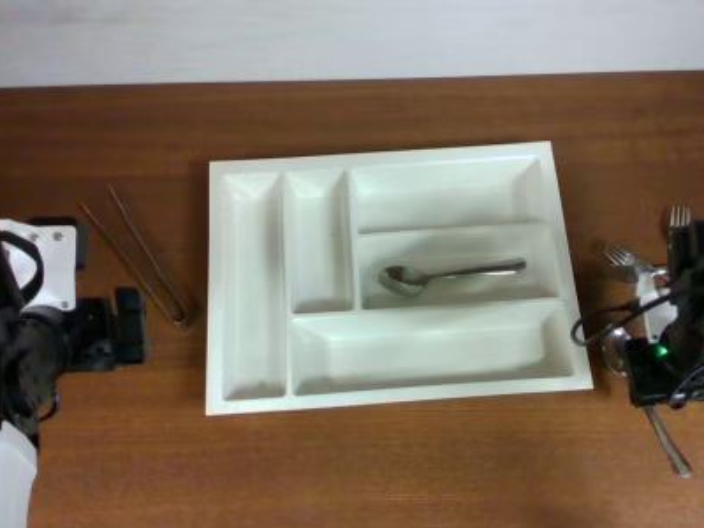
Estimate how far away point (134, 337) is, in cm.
69.6
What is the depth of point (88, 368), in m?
0.683
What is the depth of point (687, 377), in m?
0.779
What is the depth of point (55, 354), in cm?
62.1
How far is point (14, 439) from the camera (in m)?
0.493
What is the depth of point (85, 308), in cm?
66.9
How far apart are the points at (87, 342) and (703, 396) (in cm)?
59.1
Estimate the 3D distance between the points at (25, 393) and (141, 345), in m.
0.185
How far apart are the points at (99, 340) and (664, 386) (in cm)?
54.1
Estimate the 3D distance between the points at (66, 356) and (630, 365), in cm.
53.7
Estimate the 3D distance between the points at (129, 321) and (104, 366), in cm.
4.4
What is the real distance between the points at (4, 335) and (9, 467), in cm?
10.9
